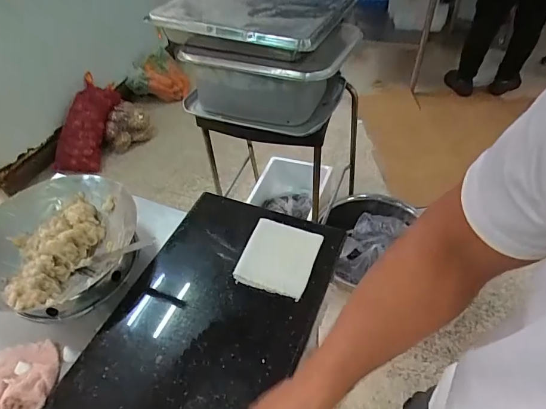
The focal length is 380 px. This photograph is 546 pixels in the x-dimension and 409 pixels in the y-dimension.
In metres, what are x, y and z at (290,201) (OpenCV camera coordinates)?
(0.082, -0.013, 1.811)

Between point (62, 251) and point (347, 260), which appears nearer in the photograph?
point (62, 251)

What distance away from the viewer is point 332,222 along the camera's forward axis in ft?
5.594

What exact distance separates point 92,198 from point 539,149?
29.37 inches

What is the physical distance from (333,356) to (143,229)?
48.6 centimetres

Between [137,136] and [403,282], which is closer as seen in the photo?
[403,282]

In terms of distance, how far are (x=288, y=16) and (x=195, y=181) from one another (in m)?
1.288

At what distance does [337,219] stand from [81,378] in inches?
51.34

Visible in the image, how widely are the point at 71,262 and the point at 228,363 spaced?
36.2 centimetres

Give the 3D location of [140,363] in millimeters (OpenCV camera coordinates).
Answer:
(-197, 238, 566)

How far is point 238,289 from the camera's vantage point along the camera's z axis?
643mm

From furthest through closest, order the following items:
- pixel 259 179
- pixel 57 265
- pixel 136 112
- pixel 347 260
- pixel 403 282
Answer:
1. pixel 136 112
2. pixel 259 179
3. pixel 347 260
4. pixel 57 265
5. pixel 403 282

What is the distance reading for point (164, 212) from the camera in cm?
78.8

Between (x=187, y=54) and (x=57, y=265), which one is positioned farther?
(x=187, y=54)

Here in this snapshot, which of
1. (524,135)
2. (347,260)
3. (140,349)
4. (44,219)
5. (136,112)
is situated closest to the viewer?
(524,135)

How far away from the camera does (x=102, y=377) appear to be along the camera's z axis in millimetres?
554

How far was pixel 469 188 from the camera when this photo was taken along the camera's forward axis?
1.028 feet

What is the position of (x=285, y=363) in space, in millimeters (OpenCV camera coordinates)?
(18, 228, 550)

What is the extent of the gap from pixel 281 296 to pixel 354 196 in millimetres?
1220

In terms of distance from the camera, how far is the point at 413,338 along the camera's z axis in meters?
0.398

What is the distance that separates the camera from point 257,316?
23.86 inches

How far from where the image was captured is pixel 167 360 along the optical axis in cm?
56.6

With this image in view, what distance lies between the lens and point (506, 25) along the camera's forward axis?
6.560 feet
